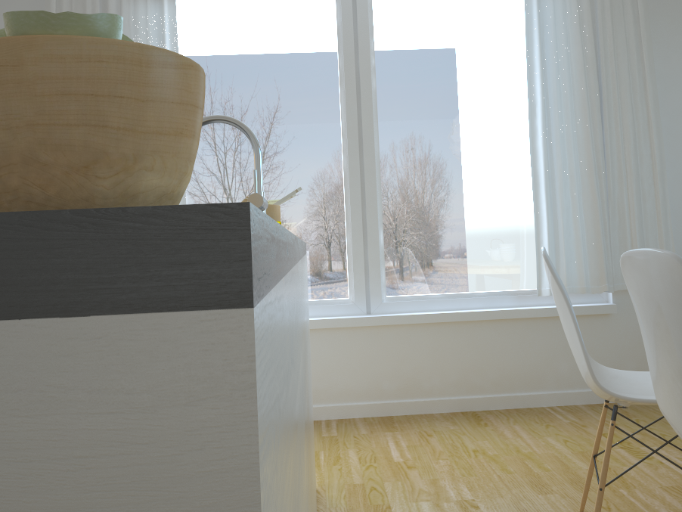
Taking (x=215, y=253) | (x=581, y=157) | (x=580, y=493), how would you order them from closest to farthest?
(x=215, y=253) → (x=580, y=493) → (x=581, y=157)

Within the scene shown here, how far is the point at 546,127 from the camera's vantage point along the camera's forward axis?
3.66 m

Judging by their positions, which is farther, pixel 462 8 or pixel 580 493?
pixel 462 8

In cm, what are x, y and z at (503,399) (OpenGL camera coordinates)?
(89, -79, -372)

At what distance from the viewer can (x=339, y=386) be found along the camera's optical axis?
3693 mm

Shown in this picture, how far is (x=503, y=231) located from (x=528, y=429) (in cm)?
110

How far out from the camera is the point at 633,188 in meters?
3.65

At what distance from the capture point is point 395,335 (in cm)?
370

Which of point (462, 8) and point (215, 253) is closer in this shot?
point (215, 253)

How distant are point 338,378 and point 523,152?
1.66 metres

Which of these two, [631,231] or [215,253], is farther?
[631,231]

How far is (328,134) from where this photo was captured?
12.4ft

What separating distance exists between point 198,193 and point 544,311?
202 cm

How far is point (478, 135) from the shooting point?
380cm

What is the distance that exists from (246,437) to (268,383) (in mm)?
63

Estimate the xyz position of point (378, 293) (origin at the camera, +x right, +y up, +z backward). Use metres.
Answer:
(0.21, -0.21, -3.76)

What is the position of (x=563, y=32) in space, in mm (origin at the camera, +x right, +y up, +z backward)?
(1239, 1244, -3638)

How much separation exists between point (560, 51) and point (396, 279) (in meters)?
1.57

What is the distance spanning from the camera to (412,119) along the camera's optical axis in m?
3.79

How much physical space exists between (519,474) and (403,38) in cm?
240

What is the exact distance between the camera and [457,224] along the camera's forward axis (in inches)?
150

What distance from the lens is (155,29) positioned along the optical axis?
141 inches

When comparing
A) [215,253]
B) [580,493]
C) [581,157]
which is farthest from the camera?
[581,157]
